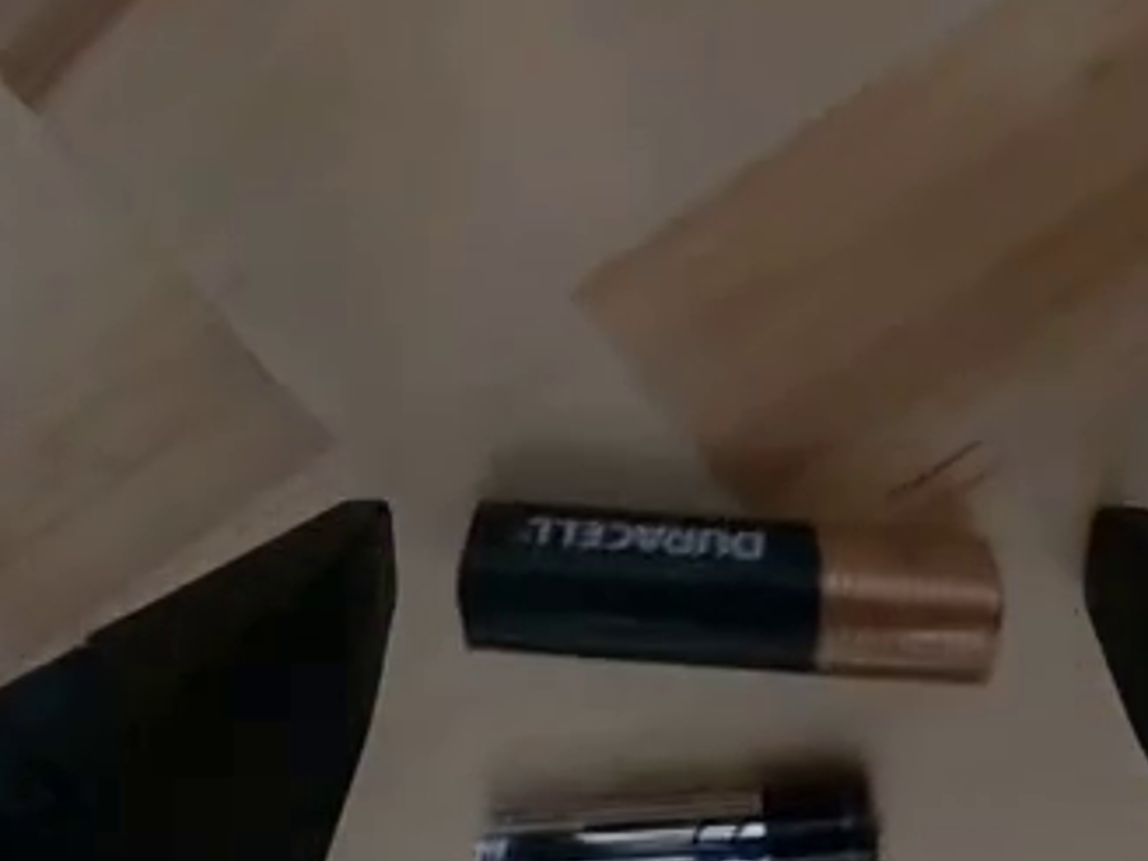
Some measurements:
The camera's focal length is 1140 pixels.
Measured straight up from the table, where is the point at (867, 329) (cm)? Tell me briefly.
Its height is 0.0 centimeters.
